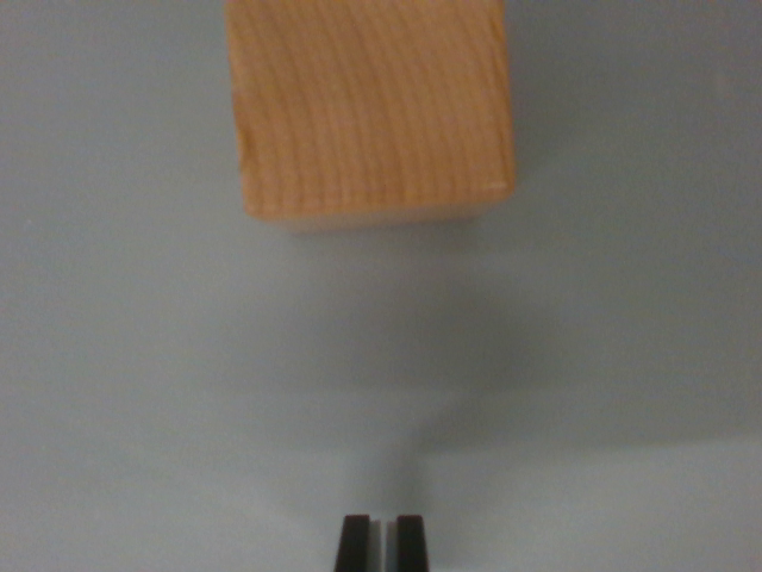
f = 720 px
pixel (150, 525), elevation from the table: 0.000 meters.
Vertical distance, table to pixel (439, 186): 0.043 meters.
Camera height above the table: 0.161 meters.
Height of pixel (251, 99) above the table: 0.044 meters.
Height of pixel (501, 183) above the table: 0.043 meters.
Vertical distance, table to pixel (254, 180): 0.043 meters.
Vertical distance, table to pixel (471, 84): 0.044 meters.
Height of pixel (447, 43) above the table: 0.044 meters.
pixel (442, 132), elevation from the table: 0.043 meters.
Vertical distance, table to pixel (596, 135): 0.000 meters.
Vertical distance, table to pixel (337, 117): 0.044 meters.
